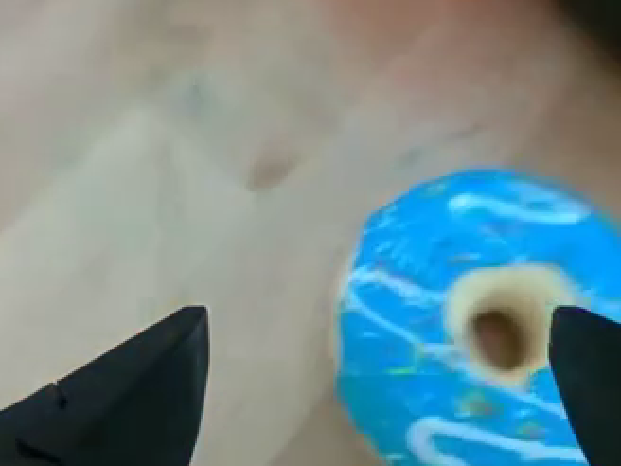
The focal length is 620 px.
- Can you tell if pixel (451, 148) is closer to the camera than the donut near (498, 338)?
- nope
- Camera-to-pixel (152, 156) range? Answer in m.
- around 0.177 m
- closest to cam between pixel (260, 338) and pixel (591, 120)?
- pixel (260, 338)
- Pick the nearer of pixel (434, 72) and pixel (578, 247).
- pixel (578, 247)
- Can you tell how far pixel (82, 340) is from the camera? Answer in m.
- around 0.158 m
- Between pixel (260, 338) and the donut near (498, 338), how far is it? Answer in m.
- around 0.061 m
